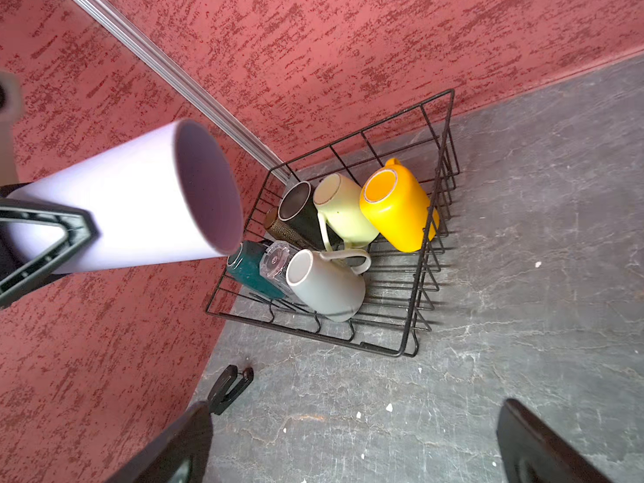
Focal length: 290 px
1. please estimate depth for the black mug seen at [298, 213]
About 19.4 inches
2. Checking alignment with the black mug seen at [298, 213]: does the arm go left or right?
Left
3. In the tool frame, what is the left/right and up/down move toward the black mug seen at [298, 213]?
Left 3.5 inches, down 3.0 inches
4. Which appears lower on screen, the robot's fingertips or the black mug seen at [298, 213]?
The robot's fingertips
